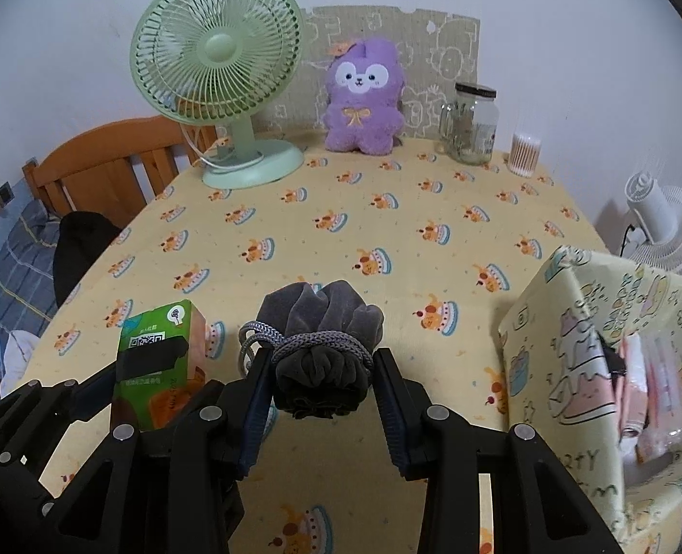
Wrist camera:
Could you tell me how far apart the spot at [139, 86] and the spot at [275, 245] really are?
about 10.5 inches
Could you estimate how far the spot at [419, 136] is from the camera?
about 21.4 inches
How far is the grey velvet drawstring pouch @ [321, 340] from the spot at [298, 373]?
about 0.5 inches
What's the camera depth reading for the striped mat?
not in this picture
